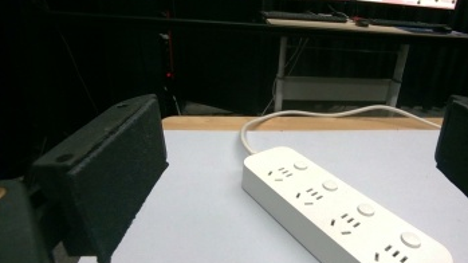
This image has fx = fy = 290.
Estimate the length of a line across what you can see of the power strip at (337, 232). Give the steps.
Real span ≈ 7.1 cm
Endpoints: (320, 260), (362, 194)
Apparent span = √((362 − 320)² + (260 − 194)²) = 78 px
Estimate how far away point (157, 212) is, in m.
0.28
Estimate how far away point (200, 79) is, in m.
2.06
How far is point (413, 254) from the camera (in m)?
0.21
